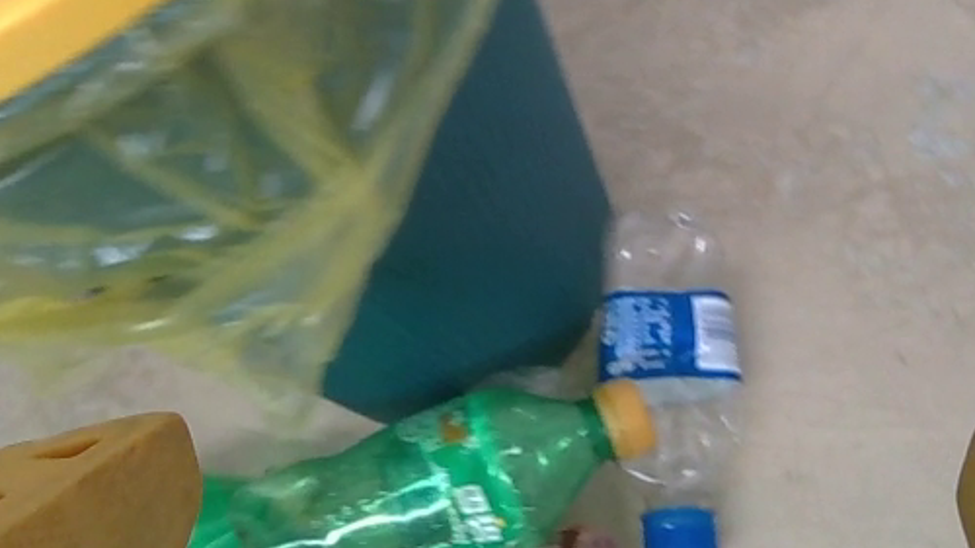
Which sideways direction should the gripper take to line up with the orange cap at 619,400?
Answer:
right
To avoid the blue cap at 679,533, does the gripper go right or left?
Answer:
left
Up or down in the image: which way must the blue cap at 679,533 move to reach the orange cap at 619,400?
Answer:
up
